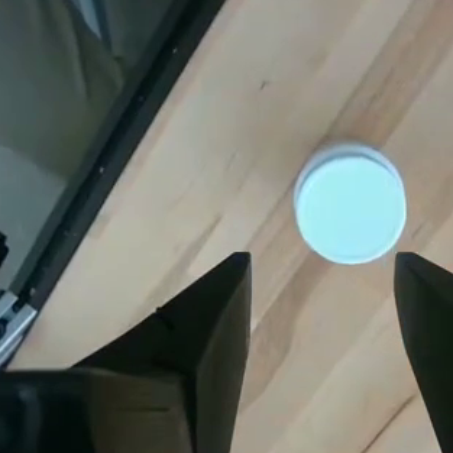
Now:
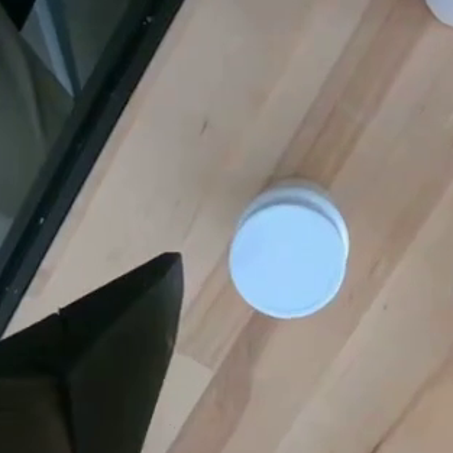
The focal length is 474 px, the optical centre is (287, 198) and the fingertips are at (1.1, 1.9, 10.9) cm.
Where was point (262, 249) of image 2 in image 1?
[330, 195]
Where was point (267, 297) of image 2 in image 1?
[331, 240]
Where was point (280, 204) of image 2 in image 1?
[345, 157]
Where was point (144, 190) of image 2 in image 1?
[201, 144]
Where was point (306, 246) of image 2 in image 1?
[370, 197]
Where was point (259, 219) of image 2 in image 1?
[327, 169]
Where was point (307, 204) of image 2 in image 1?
[372, 159]
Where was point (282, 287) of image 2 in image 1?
[346, 232]
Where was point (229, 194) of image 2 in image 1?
[283, 151]
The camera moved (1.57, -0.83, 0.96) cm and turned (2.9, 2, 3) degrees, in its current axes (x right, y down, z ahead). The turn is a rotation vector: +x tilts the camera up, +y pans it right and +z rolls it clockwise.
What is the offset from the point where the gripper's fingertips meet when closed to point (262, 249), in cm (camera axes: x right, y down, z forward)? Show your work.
Match in image 1: (330, 195)
Lens distortion: small
Without the rotation = (330, 195) rotated by (-2.9, -2, -3) degrees = (314, 217)
Shift in x = 314 − 262 = 52 px
Pixels from centre = 314 − 287 = 27 px
Depth = (focal length × move right − pixels from centre × move ahead) / shift = (474 × 1.57 − 27 × 0.96) / 52 = (744.18 − 25.92) / 52 = 718.26 / 52 = 13.8 cm
Right of the camera = (x − centre x) × depth / focal length = (262 − 287) × 13.8 / 474 = -0.7 cm
Down from the camera = (y − centre y) × depth / focal length = (249 − 198) × 13.8 / 474 = 1.5 cm
From the fingertips = (right, down, depth) − fingertips = (-0.7, 1.5, 13.8) − (1.1, 1.9, 10.9) = (-1.8, -0.4, 2.9) cm
Between the fingers? no
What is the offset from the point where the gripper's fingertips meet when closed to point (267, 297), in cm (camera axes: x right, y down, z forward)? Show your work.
Match in image 1: (331, 240)
Lens distortion: small
Without the rotation = (331, 240) rotated by (-2.9, -2, -3) degrees = (317, 262)
Shift in x = 317 − 267 = 50 px
Pixels from centre = 317 − 287 = 30 px
Depth = (focal length × move right − pixels from centre × move ahead) / shift = (474 × 1.57 − 30 × 0.96) / 50 = (744.18 − 28.8) / 50 = 715.38 / 50 = 14.3 cm
Right of the camera = (x − centre x) × depth / focal length = (267 − 287) × 14.3 / 474 = -0.6 cm
Down from the camera = (y − centre y) × depth / focal length = (297 − 198) × 14.3 / 474 = 3.0 cm
From the fingertips = (right, down, depth) − fingertips = (-0.6, 3.0, 14.3) − (1.1, 1.9, 10.9) = (-1.7, 1.1, 3.4) cm
Between the fingers? no
